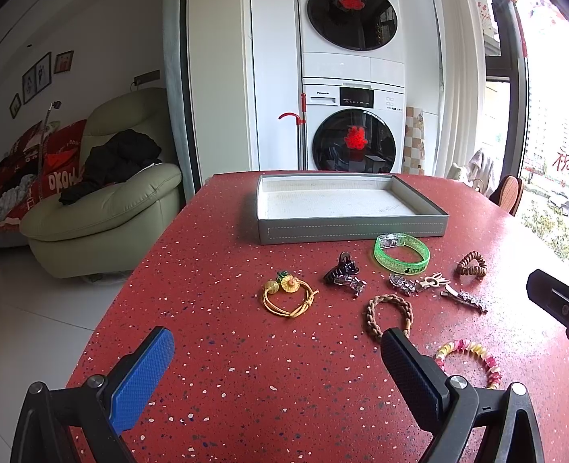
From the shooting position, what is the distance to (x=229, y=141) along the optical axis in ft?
3.565

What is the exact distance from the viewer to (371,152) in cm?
134.5

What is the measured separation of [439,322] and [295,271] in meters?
0.166

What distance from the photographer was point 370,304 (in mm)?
218

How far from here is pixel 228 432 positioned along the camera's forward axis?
121 millimetres

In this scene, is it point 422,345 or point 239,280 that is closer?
point 422,345

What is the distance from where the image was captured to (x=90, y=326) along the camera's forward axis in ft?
2.681

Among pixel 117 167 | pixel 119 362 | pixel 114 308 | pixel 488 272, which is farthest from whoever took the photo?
pixel 117 167

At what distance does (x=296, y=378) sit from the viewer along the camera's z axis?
160 mm

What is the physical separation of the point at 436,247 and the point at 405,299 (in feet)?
0.451

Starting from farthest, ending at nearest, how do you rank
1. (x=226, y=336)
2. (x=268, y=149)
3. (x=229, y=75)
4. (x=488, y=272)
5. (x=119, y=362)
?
(x=268, y=149)
(x=229, y=75)
(x=488, y=272)
(x=226, y=336)
(x=119, y=362)

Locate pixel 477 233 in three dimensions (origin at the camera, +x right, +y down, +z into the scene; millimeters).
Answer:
(351, -7, 352)

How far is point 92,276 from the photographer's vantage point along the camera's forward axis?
1.067 meters

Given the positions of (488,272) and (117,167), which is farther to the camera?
(117,167)

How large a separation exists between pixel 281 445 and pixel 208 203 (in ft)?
1.431

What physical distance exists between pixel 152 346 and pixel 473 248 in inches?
16.58

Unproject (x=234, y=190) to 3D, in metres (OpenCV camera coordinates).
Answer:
(-0.109, -0.093, 0.541)

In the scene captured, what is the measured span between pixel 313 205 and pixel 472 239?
288 mm

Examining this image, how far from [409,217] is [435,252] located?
0.201 ft

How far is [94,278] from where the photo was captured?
3.514 ft

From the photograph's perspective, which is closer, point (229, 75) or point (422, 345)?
point (422, 345)

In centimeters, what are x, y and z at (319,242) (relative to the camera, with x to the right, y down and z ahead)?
(4.7, 1.4, 32.9)

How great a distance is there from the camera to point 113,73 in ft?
4.845
